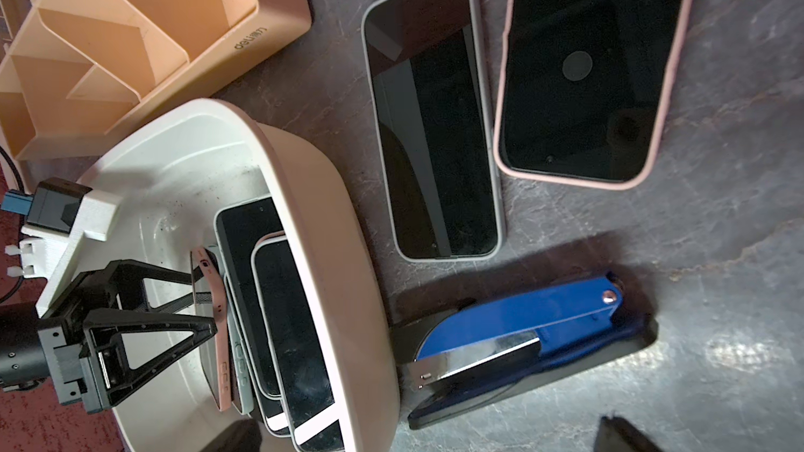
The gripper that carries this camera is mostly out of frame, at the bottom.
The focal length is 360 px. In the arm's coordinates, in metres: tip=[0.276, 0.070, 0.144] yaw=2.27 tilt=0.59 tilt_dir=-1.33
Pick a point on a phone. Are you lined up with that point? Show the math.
Phone: at (420, 26)
Going straight down, the gripper lands at: (534, 299)
Error right in the picture: about -0.077 m
Error up in the picture: about 0.135 m
Picture right, in the arm's axes = (cos(yaw), sin(yaw)) = (cos(2.27), sin(2.27)) = (-0.644, 0.765)
Picture up, in the arm's axes = (-sin(yaw), cos(yaw)) = (-0.765, -0.644)
Move = error right * picture right + error up * picture up = -0.077 * (-0.644, 0.765) + 0.135 * (-0.765, -0.644) = (-0.054, -0.146) m
New position = tip + move = (0.276, 0.070) + (-0.054, -0.146) = (0.222, -0.076) m
Length of the move = sqrt((-0.054)^2 + (-0.146)^2) = 0.156 m
Lined up (within 0.02 m)? 0.156 >= 0.02, so no
